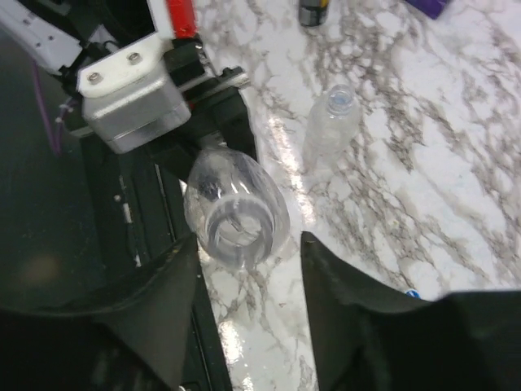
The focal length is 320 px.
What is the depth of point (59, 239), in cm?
55.4
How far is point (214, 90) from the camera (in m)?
0.19
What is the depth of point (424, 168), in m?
0.53
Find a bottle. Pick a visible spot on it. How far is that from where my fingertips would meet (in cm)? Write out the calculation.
Where the fingertips would meet: pixel (249, 239), depth ≈ 14.9 cm
Bottle: pixel (334, 118), depth ≈ 37.2 cm
Ahead = object depth - fingertip depth = 37.2 - 14.9 = 22.3 cm
Right of the fingertips ≈ 8.9 cm
Down from the fingertips ≈ -11.1 cm
Total distance = √(ahead² + right² + down²) = √(22.3² + 8.9² + (-11.1)²) = 26.5 cm
